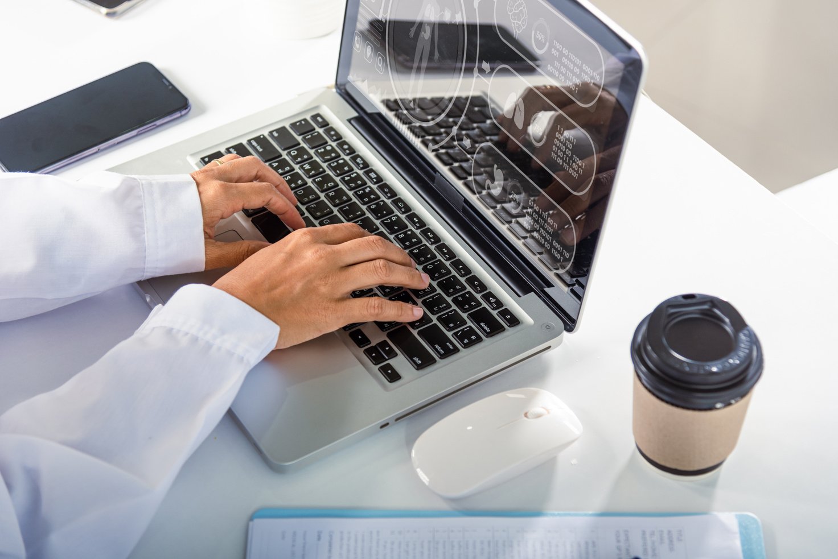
Question: How wide should I open the fingers to get around the coffee cup seen at (691, 382)?
Answer: approx. 7.4 cm

Question: Wider than 3.5 cm? I mean the white computer mouse seen at (493, 442).
Answer: yep

Question: Tell me the actual length of the coffee cup seen at (691, 382).
Answer: approx. 11.3 cm

Question: Is it the white computer mouse seen at (493, 442) or the laptop keyboard seen at (390, 220) that's farther from the camera?
Answer: the laptop keyboard

Question: Along its longest axis, how long is the white computer mouse seen at (493, 442)?
Answer: approx. 11.2 cm

